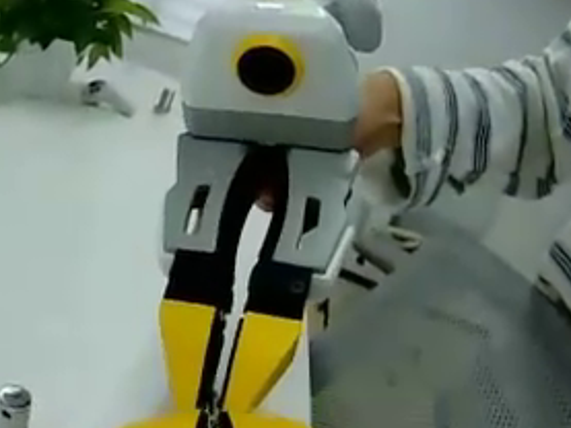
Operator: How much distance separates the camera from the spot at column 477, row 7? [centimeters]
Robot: ~210.8cm
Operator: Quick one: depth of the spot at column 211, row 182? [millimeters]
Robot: ~182mm
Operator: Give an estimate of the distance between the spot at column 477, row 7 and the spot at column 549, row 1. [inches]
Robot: ~20.9in
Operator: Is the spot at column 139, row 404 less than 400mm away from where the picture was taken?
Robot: yep
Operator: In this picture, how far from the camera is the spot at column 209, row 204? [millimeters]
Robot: ~176mm
